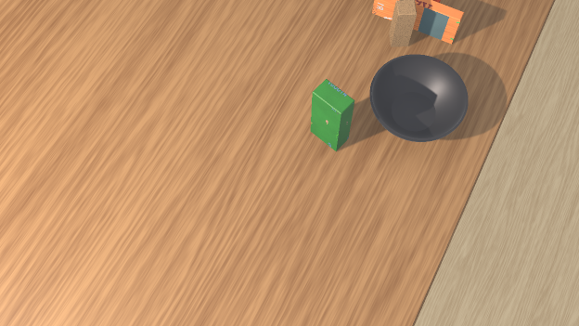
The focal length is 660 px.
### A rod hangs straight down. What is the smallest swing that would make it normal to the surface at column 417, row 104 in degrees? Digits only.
0

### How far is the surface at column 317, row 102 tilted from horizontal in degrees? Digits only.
89

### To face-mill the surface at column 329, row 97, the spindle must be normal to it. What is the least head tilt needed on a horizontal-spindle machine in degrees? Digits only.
89

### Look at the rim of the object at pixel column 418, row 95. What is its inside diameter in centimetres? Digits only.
10

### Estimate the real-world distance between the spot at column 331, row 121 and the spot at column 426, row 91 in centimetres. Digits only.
13

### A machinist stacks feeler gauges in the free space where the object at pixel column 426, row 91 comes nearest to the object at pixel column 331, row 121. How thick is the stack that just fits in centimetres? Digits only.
3

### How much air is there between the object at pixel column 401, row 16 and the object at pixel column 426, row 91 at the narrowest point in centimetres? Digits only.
3

